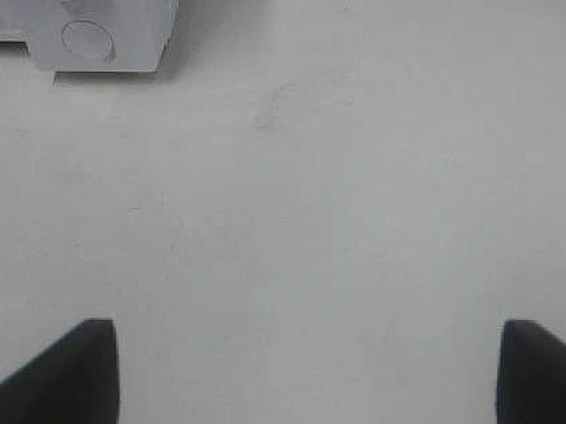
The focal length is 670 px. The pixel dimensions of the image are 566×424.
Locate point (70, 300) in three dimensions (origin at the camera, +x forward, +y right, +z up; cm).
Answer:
(41.4, -12.7, -5.3)

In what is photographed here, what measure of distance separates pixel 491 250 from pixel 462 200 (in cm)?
4.3

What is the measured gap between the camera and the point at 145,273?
42.3 cm

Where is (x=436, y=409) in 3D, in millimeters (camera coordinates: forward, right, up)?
(362, 82, -105)

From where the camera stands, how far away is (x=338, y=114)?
0.507 meters

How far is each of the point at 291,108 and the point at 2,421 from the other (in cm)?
44.2

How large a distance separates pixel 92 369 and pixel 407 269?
33.1 cm

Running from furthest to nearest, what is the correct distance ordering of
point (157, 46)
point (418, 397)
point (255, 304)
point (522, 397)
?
point (157, 46) → point (255, 304) → point (418, 397) → point (522, 397)

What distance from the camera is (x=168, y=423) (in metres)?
0.364

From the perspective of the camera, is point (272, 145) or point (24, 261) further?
point (272, 145)

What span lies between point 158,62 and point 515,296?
12.98 inches

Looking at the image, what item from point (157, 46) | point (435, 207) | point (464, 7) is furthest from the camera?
point (464, 7)

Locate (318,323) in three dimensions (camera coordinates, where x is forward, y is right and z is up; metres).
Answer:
(0.396, 0.021, -0.065)

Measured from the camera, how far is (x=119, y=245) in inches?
17.23

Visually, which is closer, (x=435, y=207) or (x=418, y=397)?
(x=418, y=397)

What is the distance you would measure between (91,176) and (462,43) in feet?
1.042

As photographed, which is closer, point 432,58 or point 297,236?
point 297,236

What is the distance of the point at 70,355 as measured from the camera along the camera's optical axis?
100mm

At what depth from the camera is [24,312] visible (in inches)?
16.11

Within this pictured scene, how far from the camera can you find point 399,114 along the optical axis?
0.506 meters

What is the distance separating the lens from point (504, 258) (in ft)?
1.382

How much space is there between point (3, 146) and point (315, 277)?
25.1 cm

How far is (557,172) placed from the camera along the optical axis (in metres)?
0.465
